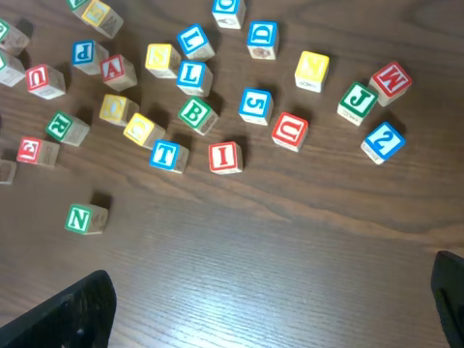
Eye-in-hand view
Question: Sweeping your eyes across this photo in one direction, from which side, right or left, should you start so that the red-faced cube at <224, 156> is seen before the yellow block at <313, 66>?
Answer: left

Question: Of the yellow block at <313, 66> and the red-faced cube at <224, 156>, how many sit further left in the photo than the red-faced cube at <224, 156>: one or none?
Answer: none

